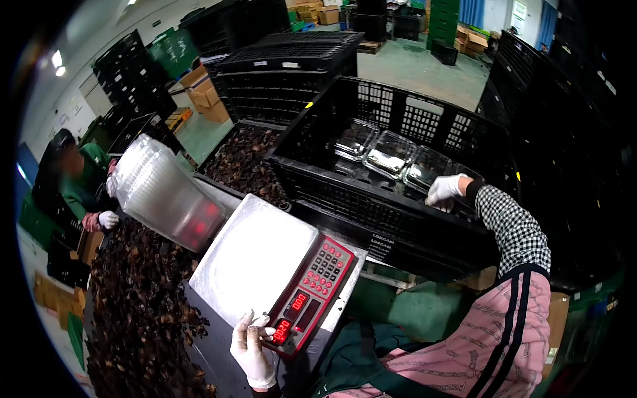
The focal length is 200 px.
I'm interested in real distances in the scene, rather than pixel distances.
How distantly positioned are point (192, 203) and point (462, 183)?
2.170 feet

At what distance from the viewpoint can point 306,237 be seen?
16.75 inches

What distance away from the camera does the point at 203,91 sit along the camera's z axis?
1722 millimetres

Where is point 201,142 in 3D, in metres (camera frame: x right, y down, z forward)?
(-1.393, -0.600, 1.936)

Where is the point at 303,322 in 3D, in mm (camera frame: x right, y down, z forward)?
(-47, 280, 382)

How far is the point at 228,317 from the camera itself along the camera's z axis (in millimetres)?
341

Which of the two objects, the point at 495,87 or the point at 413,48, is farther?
the point at 413,48

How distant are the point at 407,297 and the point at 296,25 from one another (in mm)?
4884

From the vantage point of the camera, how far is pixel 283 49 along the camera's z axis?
25.24 inches

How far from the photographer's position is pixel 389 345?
14.01 inches

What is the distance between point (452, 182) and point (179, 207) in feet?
2.144

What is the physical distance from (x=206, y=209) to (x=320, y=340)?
0.471 m

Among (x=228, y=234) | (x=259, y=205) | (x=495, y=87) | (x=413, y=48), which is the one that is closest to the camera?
(x=228, y=234)

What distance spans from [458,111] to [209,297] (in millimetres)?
813

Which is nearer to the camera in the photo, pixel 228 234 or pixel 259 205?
pixel 228 234

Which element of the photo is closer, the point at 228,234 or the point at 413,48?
the point at 228,234

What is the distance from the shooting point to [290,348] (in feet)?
1.148

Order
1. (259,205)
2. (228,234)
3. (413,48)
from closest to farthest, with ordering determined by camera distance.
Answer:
(228,234) < (259,205) < (413,48)

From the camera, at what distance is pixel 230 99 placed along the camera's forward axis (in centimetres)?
82.5

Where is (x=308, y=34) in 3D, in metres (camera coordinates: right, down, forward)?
(-0.075, -0.756, 0.732)

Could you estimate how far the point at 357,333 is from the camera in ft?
1.368

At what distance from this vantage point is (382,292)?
3.636 feet

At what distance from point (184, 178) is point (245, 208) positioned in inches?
6.93
